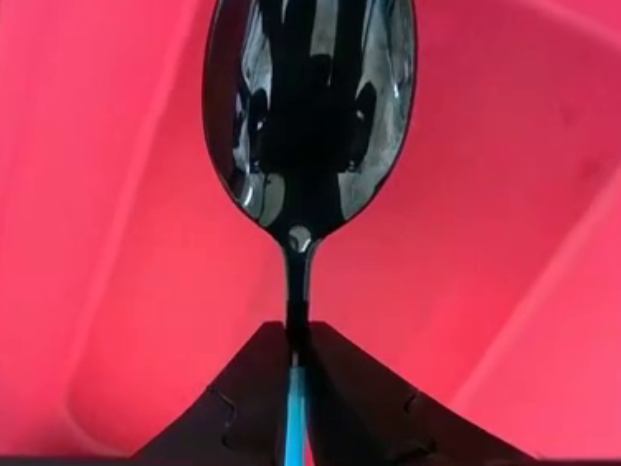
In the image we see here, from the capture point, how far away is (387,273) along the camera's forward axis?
0.146m

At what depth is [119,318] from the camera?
154 mm

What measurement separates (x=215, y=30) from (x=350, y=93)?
2.4cm

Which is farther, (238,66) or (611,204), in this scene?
(611,204)

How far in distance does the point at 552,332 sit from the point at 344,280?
0.057 m

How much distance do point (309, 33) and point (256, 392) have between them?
5.5cm

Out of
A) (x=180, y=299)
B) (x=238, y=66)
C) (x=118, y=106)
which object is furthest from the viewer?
(x=180, y=299)

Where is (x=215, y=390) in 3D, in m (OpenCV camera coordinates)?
(-0.013, 0.022, 0.071)

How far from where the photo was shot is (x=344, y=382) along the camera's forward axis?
7.7 cm

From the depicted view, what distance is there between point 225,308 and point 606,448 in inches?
4.62

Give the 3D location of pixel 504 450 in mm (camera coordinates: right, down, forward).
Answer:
(22, 24, 61)

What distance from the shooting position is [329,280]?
14.7 cm

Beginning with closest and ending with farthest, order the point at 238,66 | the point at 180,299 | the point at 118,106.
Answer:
1. the point at 238,66
2. the point at 118,106
3. the point at 180,299

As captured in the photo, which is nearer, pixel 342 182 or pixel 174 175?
pixel 342 182

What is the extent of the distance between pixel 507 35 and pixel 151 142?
3.48 inches

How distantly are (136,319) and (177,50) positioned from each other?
7.7 centimetres

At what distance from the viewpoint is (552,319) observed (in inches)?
5.84

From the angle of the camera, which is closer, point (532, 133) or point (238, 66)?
point (238, 66)

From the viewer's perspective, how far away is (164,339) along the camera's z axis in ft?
0.510

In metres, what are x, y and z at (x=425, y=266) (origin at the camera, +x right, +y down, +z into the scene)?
(0.030, 0.009, 0.145)

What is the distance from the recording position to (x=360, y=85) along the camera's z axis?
0.089 metres

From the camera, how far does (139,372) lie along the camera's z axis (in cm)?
16.0

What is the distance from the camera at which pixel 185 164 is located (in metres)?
0.139
